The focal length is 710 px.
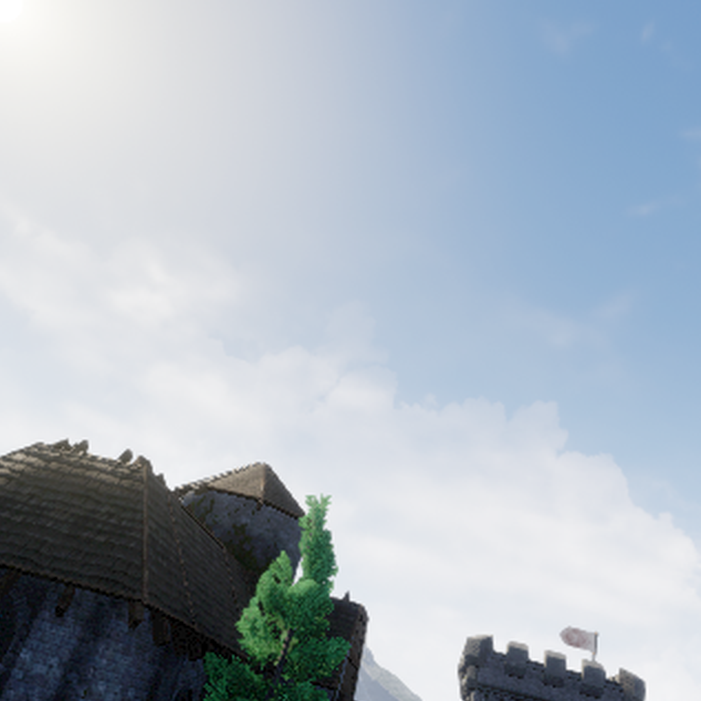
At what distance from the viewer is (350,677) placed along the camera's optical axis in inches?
1086

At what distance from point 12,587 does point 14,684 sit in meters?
2.01

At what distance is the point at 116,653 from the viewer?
14.1 metres

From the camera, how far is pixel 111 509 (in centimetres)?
1593

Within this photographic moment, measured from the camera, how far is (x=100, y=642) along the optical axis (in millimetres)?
13792

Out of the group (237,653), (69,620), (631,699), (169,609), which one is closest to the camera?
(69,620)

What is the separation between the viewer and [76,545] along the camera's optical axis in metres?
14.9

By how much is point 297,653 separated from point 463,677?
143ft

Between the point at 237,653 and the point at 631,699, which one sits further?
the point at 631,699

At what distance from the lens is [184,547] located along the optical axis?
18.5 meters

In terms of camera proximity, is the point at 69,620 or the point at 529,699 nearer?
the point at 69,620

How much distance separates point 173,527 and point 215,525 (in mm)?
9751

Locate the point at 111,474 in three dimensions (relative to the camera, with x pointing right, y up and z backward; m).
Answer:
(-5.72, -3.02, -17.09)

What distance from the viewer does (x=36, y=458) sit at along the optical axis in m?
17.5

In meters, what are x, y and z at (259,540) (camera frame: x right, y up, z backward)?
(-3.52, -7.48, -27.41)

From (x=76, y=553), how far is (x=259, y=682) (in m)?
5.02

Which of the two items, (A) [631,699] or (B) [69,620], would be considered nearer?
(B) [69,620]

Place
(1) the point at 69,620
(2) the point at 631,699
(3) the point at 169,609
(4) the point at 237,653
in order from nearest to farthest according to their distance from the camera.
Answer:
(1) the point at 69,620, (3) the point at 169,609, (4) the point at 237,653, (2) the point at 631,699

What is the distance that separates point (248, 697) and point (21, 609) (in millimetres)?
5135

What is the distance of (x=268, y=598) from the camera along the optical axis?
16494mm

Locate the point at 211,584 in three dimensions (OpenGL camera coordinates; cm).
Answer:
(-397, -674, -2004)

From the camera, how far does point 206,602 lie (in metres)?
18.9

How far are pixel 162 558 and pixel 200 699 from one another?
238 inches
